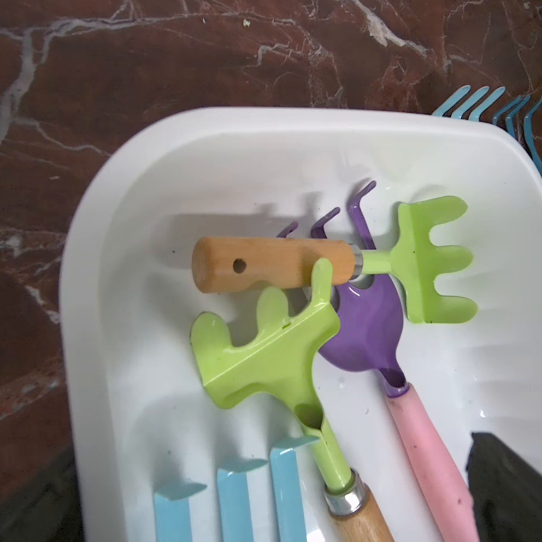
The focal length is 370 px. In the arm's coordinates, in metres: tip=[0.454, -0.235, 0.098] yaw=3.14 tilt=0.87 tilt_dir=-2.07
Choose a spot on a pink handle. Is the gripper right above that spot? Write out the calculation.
Pink handle: pixel (437, 473)
Where the gripper would land: (196, 411)
Offset right in the image: about 0.129 m
Offset up in the image: about -0.037 m
Image right, in the arm's axes = (cos(yaw), sin(yaw)) = (cos(3.14), sin(3.14)) = (-1.000, 0.002)
Image up, in the arm's axes = (-sin(yaw), cos(yaw)) = (-0.002, -1.000)
Move = offset right * image right + offset up * image up = 0.129 * (-1.000, 0.002) + (-0.037) * (-0.002, -1.000) = (-0.129, 0.037) m
Target = tip + move = (0.454, -0.235) + (-0.129, 0.037) = (0.325, -0.198) m
Length of the move = sqrt((-0.129)^2 + 0.037^2) = 0.134 m
Lined up (within 0.02 m)? 0.134 >= 0.02, so no
